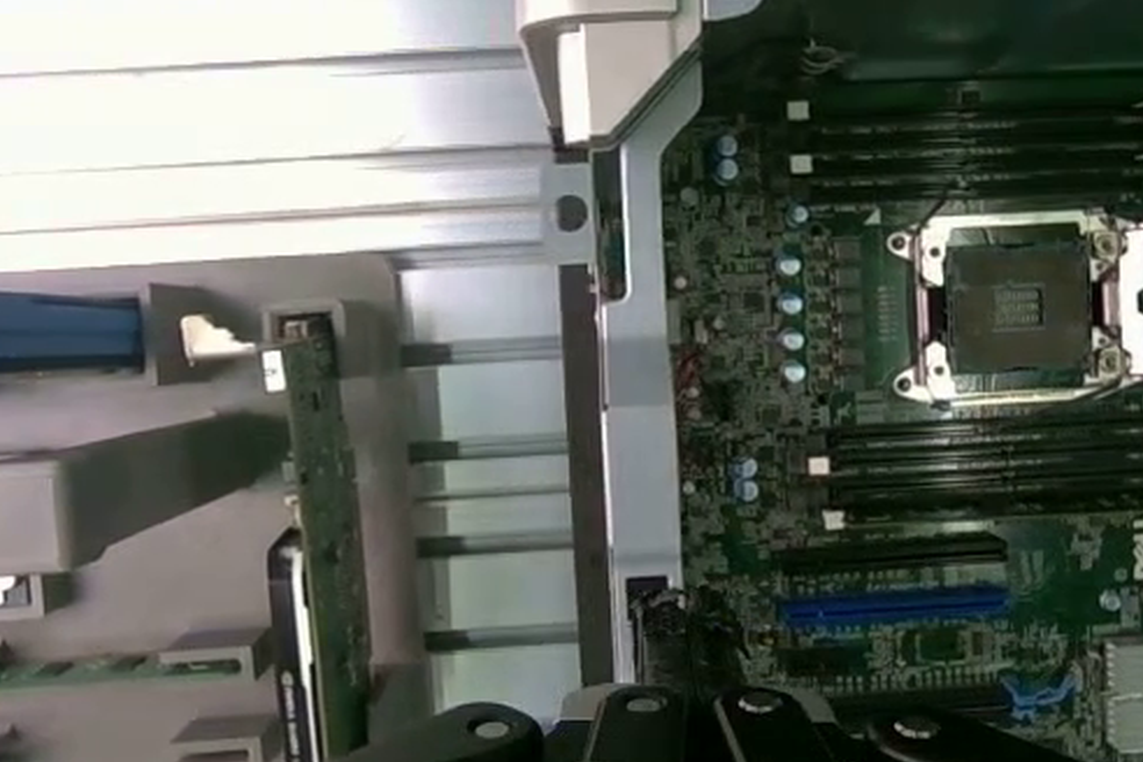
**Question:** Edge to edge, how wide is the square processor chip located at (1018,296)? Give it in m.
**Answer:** 0.058 m

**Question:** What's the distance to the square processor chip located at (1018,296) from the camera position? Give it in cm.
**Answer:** 35.9 cm

